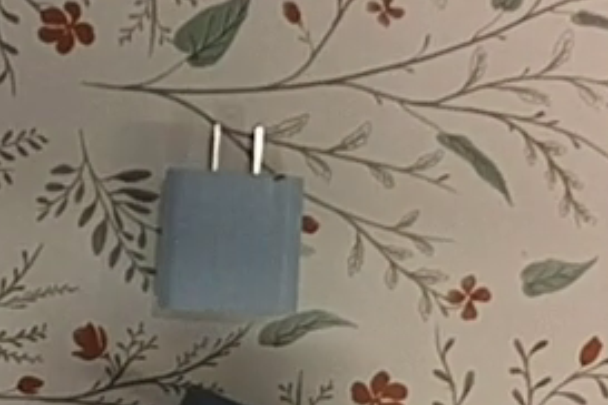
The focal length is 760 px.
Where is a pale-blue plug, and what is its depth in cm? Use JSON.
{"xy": [230, 241], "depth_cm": 22.1}
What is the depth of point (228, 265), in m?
0.221
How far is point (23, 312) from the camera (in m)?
0.243
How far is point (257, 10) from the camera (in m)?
0.249
